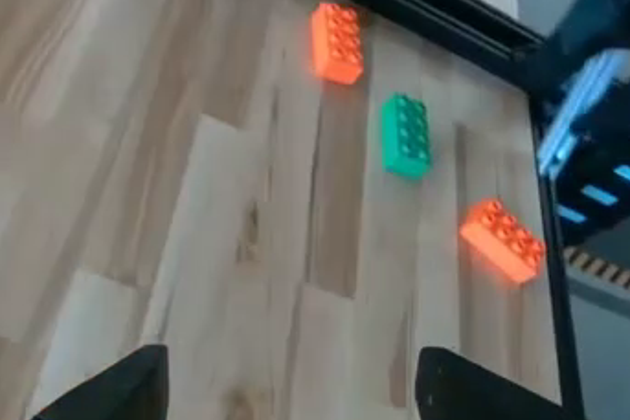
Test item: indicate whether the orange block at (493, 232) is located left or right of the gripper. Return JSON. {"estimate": "right"}
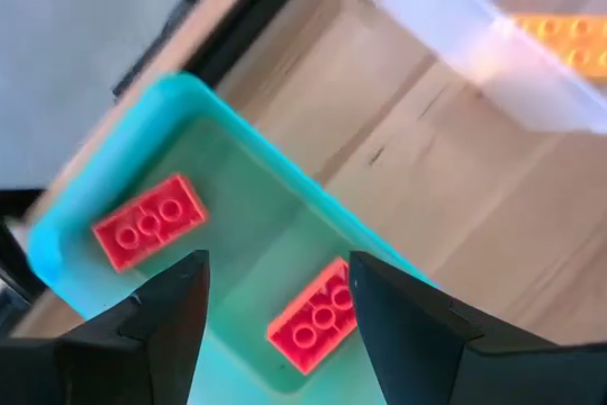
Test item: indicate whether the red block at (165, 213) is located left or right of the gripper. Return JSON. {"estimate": "left"}
